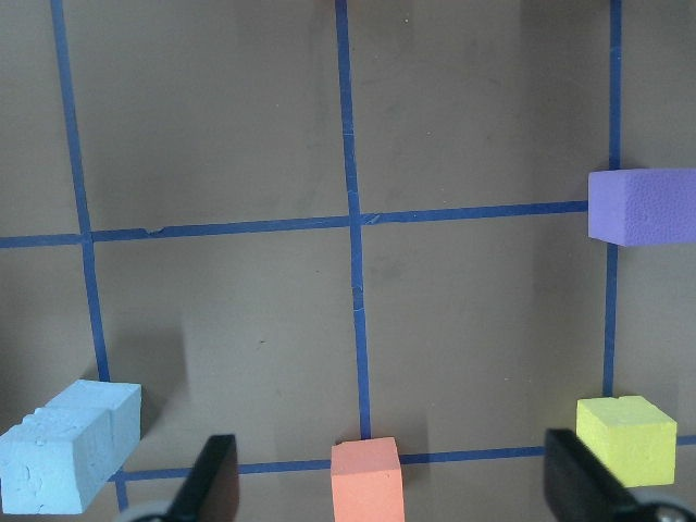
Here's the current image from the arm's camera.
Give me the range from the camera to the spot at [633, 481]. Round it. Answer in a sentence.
The depth of the spot at [633, 481] is 44 cm.
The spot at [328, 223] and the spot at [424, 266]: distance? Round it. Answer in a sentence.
As the crow flies, the spot at [328, 223] to the spot at [424, 266] is 10 cm.
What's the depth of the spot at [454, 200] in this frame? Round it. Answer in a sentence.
The spot at [454, 200] is at a depth of 46 cm.
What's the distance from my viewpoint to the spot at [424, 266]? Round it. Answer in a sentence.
From the viewpoint of this photo, the spot at [424, 266] is 47 cm away.
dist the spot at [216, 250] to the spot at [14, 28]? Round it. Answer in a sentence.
In the real scene, the spot at [216, 250] and the spot at [14, 28] are separated by 25 cm, point to point.
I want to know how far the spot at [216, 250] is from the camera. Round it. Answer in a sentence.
Along the camera's viewing axis, the spot at [216, 250] is 47 cm out.
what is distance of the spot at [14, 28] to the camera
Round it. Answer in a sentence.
The distance from the camera to the spot at [14, 28] is 43 cm.
